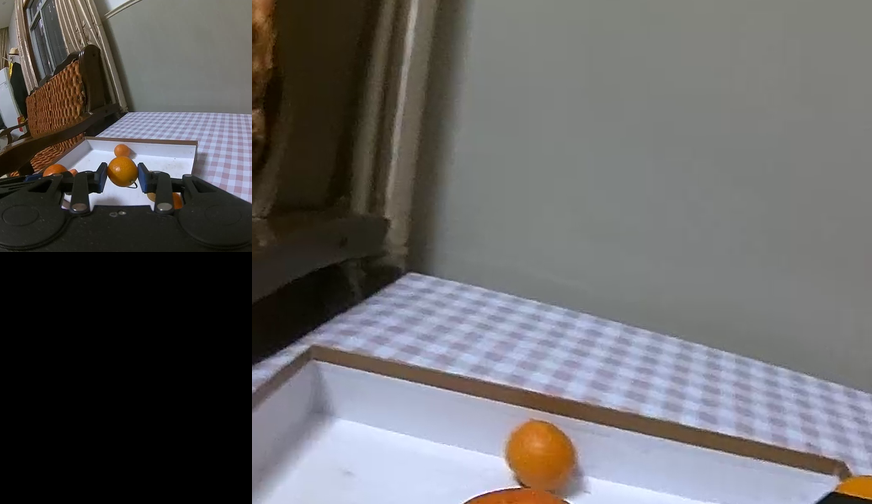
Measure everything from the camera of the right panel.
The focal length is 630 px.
### How far off is the white cardboard tray at x=383, y=459 from whoever took this picture? Use mm. A rough figure will do.
325 millimetres

### Estimate depth: the spot at pixel x=305, y=459. Use mm. A rough figure will do.
310 millimetres

### At what distance from the camera does the spot at pixel x=577, y=161 appear? Use mm. A rough figure will do.
680 millimetres

### What's the depth to the spot at pixel x=748, y=144? Use mm. A rough figure will do.
629 millimetres

### How far into the scene is the spot at pixel x=684, y=232, counting from the camera? Use mm. A rough figure will do.
659 millimetres

